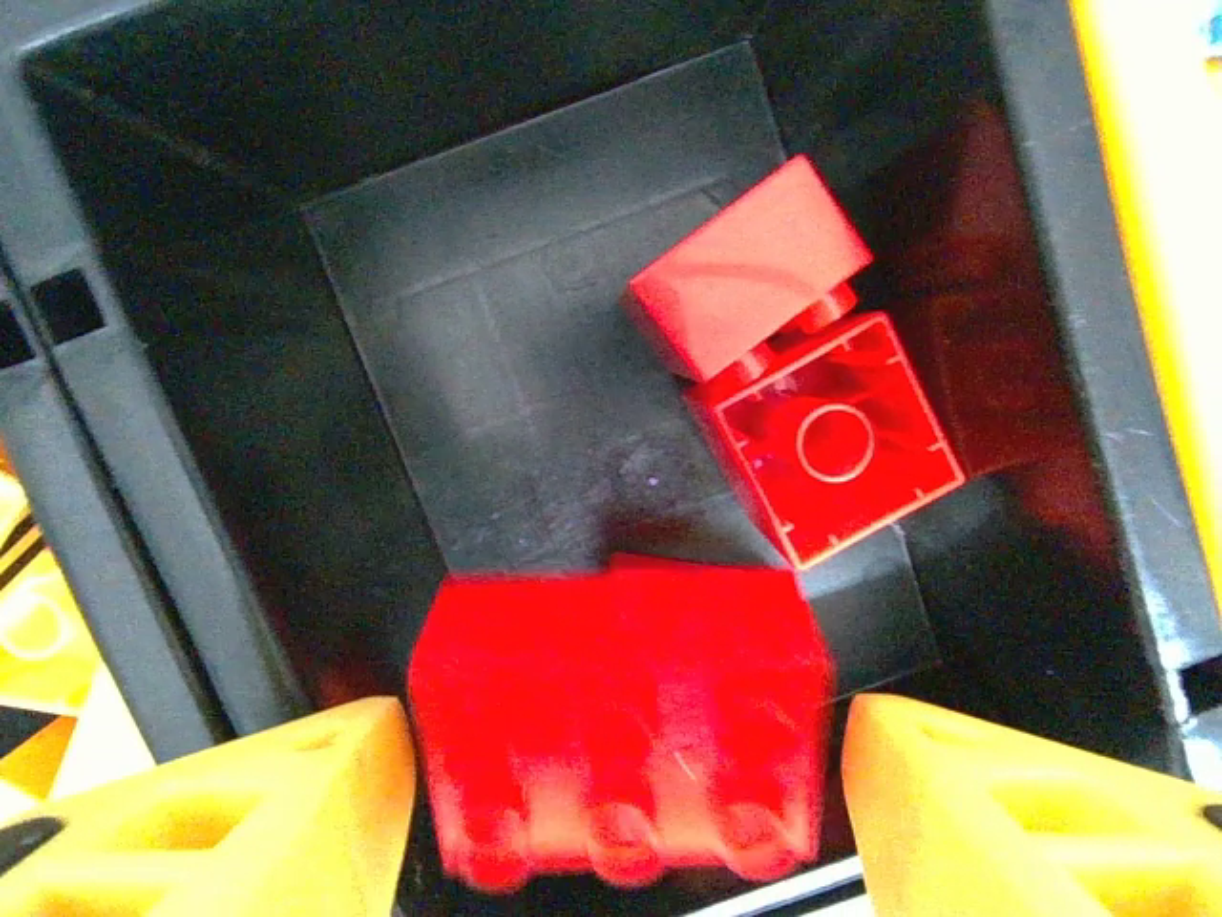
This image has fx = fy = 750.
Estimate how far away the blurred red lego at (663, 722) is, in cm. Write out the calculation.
Actual span ≈ 4.5 cm
Edge pixels: (416, 733), (827, 715)
Span in the image = √((827 − 416)² + (733 − 715)²) = 411 px
Depth = focal length × actual span / span in the image = 750 × 4.5 / 411 = 8.2 cm
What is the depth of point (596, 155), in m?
0.153
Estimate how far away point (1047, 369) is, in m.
0.094
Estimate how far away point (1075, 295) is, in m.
0.086
